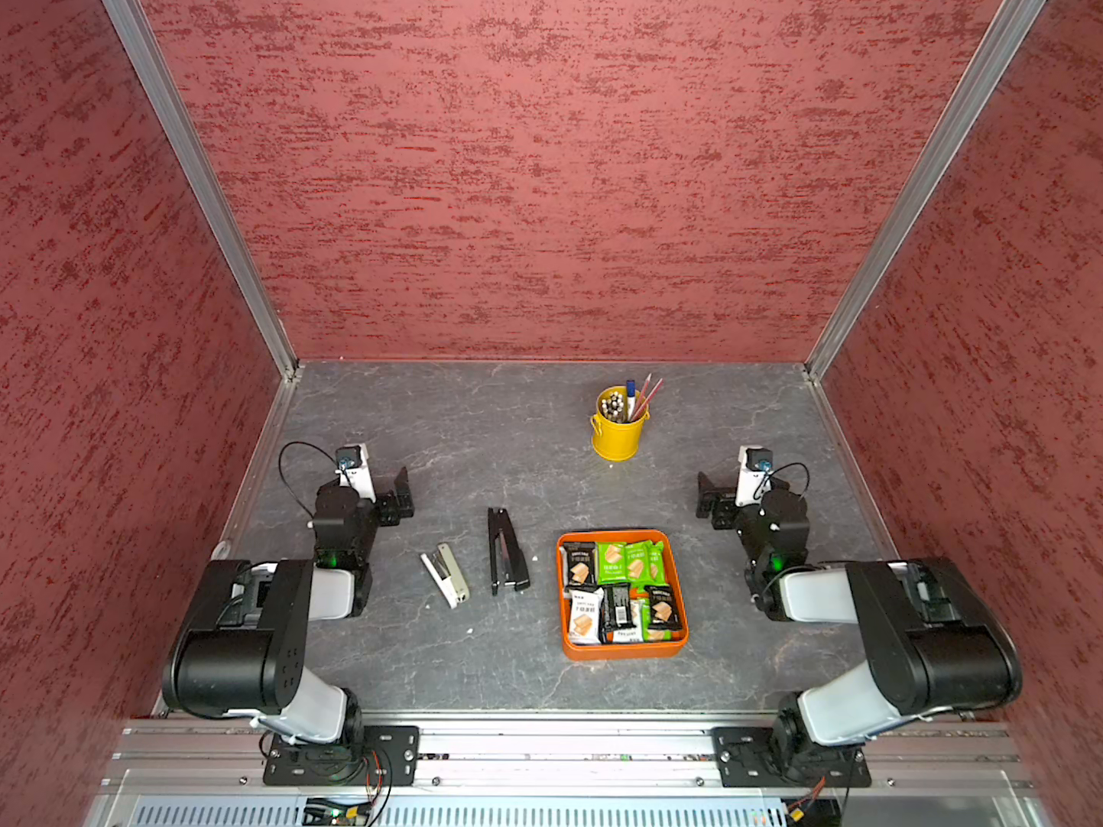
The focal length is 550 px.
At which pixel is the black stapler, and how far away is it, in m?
(509, 565), 0.911 m
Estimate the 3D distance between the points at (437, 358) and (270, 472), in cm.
42.4
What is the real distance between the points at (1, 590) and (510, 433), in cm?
75.8
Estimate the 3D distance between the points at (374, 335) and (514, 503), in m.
0.50
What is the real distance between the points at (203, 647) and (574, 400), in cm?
83.8
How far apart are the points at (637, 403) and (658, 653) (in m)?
0.43
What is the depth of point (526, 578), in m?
0.90
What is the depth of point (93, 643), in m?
0.72
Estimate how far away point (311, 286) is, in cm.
111.7
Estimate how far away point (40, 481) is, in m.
0.64
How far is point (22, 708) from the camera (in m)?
0.62
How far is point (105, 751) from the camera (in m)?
0.74
